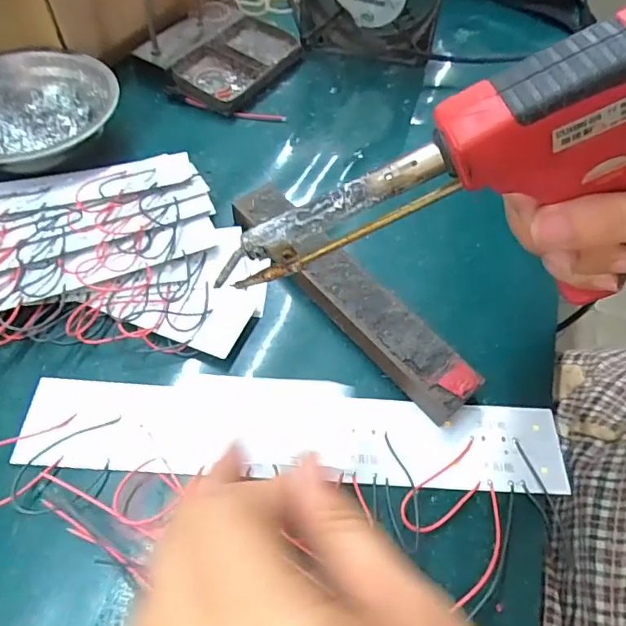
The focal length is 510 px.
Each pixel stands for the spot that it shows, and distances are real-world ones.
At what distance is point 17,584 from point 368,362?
0.650 feet

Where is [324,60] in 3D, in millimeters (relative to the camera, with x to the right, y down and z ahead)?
(10, -228, 456)

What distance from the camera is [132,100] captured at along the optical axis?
41.7 centimetres

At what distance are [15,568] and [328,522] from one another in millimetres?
169

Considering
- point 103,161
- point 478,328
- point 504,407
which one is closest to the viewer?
point 504,407

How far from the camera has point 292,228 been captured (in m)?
0.198

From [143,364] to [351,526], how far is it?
182 mm

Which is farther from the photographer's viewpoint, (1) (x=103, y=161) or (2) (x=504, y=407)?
(1) (x=103, y=161)

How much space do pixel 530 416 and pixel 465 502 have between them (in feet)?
0.210

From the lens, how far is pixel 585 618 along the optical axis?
10.53 inches

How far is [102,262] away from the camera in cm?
29.7

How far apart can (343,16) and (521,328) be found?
1.027 ft

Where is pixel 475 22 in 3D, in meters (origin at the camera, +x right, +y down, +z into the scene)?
(0.164, -0.292, 0.505)

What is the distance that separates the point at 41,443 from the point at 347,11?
15.85 inches

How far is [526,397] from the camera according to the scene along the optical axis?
0.283m

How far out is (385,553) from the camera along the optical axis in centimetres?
13.9

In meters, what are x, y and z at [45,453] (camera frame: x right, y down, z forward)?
(-0.132, 0.070, 0.252)

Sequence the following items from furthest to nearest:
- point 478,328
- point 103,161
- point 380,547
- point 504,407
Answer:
point 103,161
point 478,328
point 504,407
point 380,547

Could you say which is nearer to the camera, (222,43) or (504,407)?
(504,407)

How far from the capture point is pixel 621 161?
190mm

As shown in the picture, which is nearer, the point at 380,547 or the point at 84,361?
the point at 380,547

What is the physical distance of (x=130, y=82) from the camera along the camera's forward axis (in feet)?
1.398

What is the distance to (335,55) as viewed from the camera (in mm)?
461
